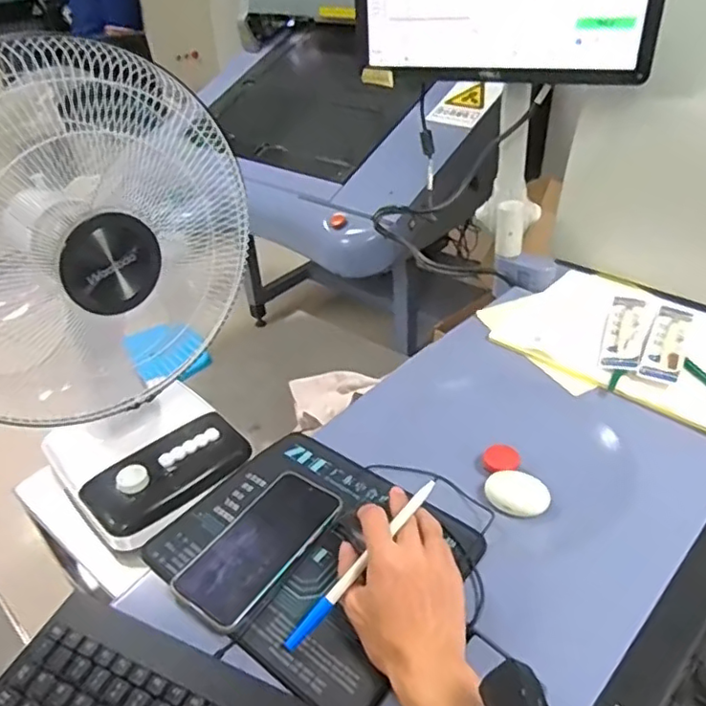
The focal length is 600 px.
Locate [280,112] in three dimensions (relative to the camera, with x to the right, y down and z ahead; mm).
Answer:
(-220, -734, 1817)

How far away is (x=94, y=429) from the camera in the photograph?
97.1 centimetres

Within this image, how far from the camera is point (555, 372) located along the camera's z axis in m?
0.73

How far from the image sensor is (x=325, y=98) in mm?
1780

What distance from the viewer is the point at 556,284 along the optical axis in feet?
2.89

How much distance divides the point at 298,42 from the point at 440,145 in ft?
3.01

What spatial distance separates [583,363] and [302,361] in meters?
0.67

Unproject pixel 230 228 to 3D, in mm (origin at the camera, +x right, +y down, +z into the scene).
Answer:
(-181, -183, 875)

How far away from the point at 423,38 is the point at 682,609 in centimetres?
71.0

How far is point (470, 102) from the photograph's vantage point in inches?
62.61

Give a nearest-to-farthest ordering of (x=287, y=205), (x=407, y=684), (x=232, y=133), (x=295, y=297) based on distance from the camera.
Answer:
(x=407, y=684) → (x=287, y=205) → (x=232, y=133) → (x=295, y=297)

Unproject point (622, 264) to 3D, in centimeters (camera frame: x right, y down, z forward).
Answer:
(39.6, -13.0, 87.6)

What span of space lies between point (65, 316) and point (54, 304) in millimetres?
23

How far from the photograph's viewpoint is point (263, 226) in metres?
1.54

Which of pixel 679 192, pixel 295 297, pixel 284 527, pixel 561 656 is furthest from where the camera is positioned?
pixel 295 297

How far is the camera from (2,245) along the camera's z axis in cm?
67.7

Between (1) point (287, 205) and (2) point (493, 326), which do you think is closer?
(2) point (493, 326)

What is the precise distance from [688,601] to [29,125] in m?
0.81

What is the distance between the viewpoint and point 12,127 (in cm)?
66.5

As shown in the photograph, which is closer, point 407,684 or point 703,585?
point 407,684

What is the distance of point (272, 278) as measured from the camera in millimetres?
2463

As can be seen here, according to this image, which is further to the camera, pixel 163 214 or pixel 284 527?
pixel 163 214

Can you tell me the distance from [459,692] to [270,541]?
21.2 centimetres
